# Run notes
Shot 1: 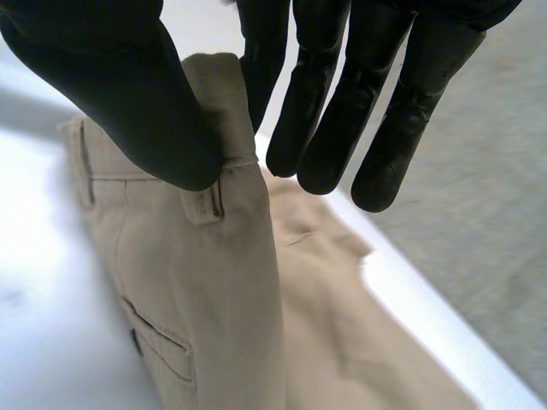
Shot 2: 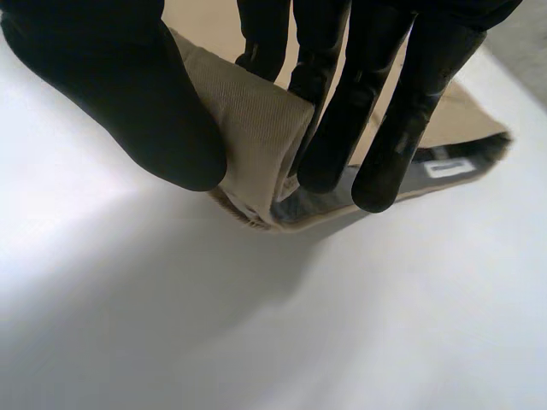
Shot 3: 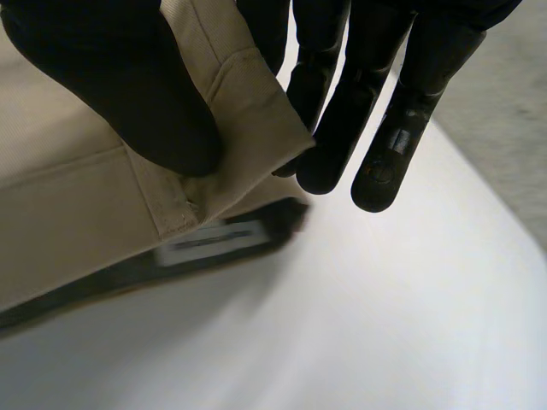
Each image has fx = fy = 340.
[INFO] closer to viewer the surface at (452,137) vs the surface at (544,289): the surface at (544,289)
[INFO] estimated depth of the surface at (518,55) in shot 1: 24.4 inches
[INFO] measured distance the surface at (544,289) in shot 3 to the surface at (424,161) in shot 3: 10.9 inches
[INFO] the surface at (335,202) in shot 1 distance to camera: 29.5 inches
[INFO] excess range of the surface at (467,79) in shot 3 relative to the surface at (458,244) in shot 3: 4.2 inches
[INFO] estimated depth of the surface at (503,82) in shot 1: 24.8 inches
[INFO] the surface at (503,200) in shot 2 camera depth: 15.7 inches
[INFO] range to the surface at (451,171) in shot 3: 20.9 inches
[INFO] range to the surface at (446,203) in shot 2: 14.4 inches
